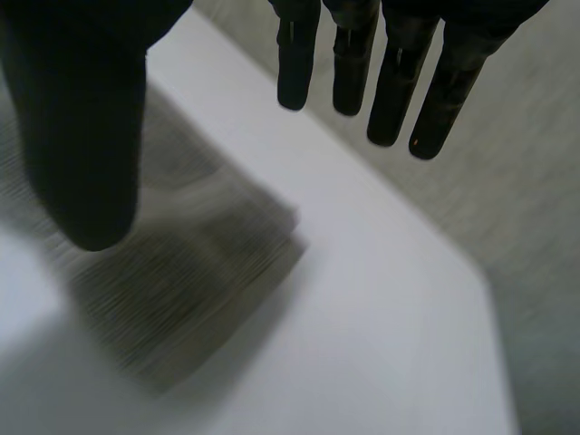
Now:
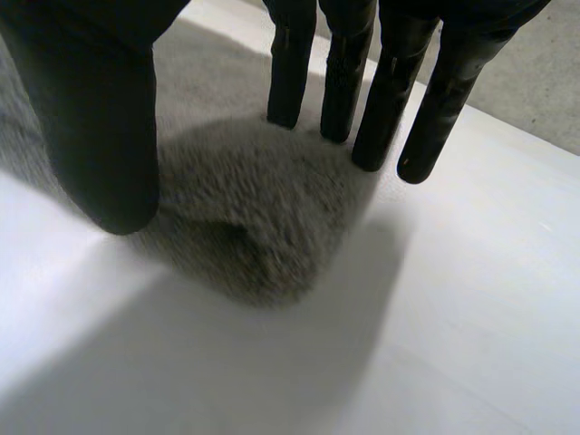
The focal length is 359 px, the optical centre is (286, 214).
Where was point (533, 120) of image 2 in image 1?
[382, 166]
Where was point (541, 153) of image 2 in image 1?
[372, 197]
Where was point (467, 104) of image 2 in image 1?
[334, 137]
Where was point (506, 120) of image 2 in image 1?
[362, 160]
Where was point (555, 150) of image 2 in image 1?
[389, 196]
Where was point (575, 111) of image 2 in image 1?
[413, 168]
